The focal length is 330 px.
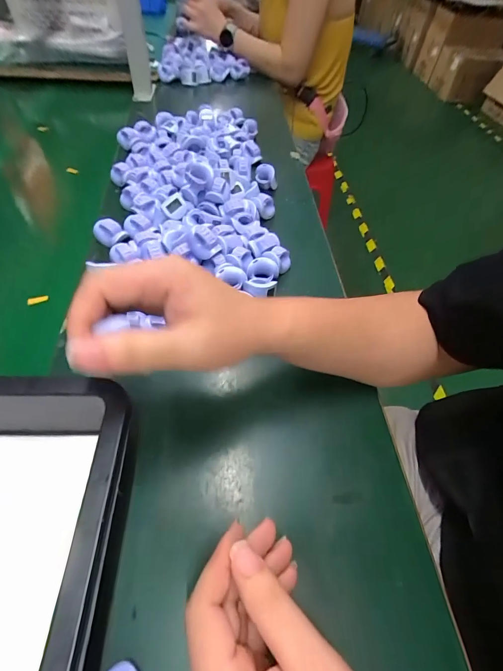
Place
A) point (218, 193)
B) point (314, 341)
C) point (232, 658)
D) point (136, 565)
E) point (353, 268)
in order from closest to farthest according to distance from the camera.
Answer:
point (232, 658)
point (314, 341)
point (136, 565)
point (218, 193)
point (353, 268)

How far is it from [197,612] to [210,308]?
0.544 ft

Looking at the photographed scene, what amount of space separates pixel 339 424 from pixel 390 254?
1.67 m

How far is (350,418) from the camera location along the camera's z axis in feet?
1.06

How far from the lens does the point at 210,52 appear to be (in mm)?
857

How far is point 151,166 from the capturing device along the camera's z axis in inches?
20.53

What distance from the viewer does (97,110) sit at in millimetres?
785

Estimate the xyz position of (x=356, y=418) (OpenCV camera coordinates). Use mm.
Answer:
(102, 82, 320)

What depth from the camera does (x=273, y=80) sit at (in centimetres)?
92.4

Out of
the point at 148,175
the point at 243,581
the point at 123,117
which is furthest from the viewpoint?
the point at 123,117

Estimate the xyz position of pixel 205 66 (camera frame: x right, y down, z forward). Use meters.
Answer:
(-0.112, -0.654, 0.796)

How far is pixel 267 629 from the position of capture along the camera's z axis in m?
0.17

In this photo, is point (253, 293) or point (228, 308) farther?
point (253, 293)

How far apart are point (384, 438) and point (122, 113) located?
89.7 cm

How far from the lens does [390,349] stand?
30.7 cm

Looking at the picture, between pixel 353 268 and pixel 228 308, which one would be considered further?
pixel 353 268

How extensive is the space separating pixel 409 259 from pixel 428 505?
5.393 feet

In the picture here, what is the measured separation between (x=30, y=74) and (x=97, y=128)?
15.8 cm

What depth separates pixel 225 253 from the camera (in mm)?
408

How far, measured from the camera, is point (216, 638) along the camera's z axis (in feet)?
0.54

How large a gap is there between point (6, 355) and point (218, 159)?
53.8 cm

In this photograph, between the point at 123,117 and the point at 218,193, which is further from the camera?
the point at 123,117

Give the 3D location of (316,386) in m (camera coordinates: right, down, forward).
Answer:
(0.071, 0.056, 0.358)
